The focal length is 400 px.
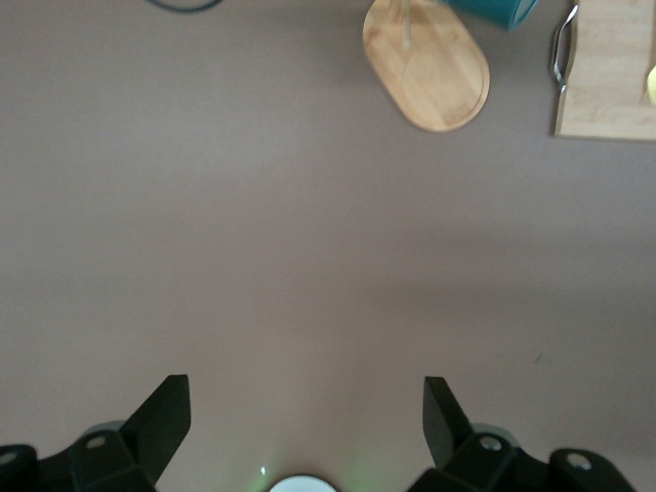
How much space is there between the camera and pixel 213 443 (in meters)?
0.708

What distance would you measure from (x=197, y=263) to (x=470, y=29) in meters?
0.553

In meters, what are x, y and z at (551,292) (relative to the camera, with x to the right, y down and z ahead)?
(0.358, 0.068, 0.640)

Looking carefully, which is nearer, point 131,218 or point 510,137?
point 510,137

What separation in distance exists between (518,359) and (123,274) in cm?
67.5

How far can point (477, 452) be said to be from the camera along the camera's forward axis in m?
0.101

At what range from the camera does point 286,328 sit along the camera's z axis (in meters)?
0.666

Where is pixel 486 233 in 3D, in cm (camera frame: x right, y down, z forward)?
(24.6, -2.7, 62.8)

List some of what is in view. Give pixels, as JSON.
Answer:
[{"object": "cup", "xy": [497, 11]}]

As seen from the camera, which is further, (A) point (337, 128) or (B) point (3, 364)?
(B) point (3, 364)

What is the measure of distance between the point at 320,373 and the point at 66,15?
26.94 inches

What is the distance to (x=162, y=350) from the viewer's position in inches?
26.80

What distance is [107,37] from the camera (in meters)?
0.596

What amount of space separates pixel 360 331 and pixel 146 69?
53.2cm

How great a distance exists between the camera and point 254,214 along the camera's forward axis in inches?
25.00

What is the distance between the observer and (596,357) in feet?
2.152

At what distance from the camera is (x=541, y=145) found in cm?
60.1

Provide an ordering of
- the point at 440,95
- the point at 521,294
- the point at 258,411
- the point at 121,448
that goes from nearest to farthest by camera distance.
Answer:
the point at 121,448
the point at 440,95
the point at 521,294
the point at 258,411
